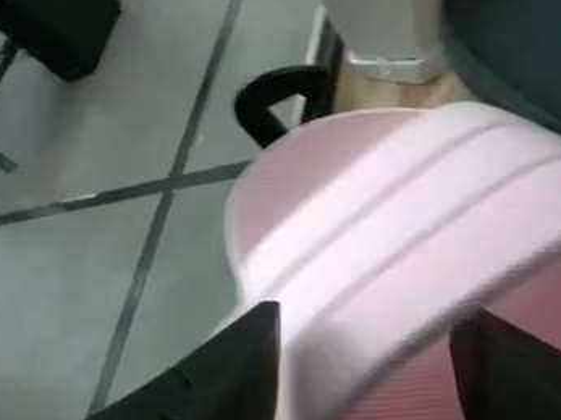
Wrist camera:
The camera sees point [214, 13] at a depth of 2.79 metres.
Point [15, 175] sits 3.15 metres from the camera.
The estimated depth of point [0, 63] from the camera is 3.32 metres.
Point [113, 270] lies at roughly 2.16 metres from the camera.
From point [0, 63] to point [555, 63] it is 3.70 metres.
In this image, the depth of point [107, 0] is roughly 3.41 metres.
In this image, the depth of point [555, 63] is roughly 0.16 metres.
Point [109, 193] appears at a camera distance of 2.47 metres.
